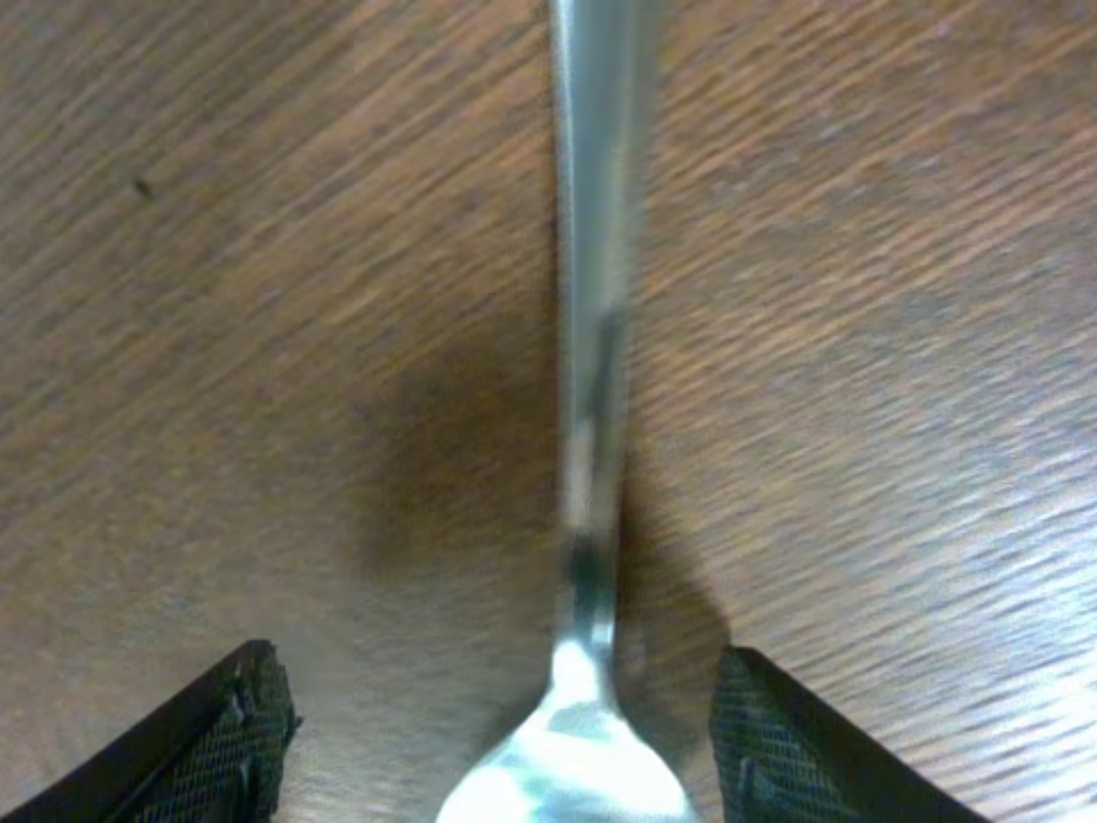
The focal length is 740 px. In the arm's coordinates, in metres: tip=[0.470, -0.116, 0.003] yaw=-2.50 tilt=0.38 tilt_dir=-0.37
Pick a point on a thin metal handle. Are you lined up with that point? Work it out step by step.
Thin metal handle: at (595, 289)
Where the gripper would land: (508, 647)
Error right in the image ≈ 0.011 m
Error up in the image ≈ 0.050 m
Image right, in the arm's axes = (cos(yaw), sin(yaw)) = (cos(-2.50), sin(-2.50)) = (-0.801, -0.598)
Image up, in the arm's axes = (-sin(yaw), cos(yaw)) = (0.598, -0.801)
Move = error right × image right + error up × image up = 0.011 × (-0.801, -0.598) + 0.050 × (0.598, -0.801) = (0.021, -0.047) m
Target = tip + move = (0.470, -0.116) + (0.021, -0.047) = (0.491, -0.163) m
Length of the move = √(0.021² + (-0.047)²) = 0.051 m
Lined up (within 0.02 m)? 0.051 ≥ 0.02, so no
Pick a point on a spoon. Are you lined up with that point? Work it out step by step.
Spoon: at (574, 769)
Where the gripper would land: (508, 647)
Error right in the image ≈ 0.010 m
Error up in the image ≈ -0.016 m
Image right, in the arm's axes = (cos(yaw), sin(yaw)) = (cos(-2.50), sin(-2.50)) = (-0.801, -0.598)
Image up, in the arm's axes = (-sin(yaw), cos(yaw)) = (0.598, -0.801)
Move = error right × image right + error up × image up = 0.010 × (-0.801, -0.598) + (-0.016) × (0.598, -0.801) = (-0.018, 0.007) m
Target = tip + move = (0.470, -0.116) + (-0.018, 0.007) = (0.452, -0.109) m
Length of the move = √((-0.018)² + 0.007²) = 0.019 m
Lined up (within 0.02 m)? 0.019 < 0.02, so yes
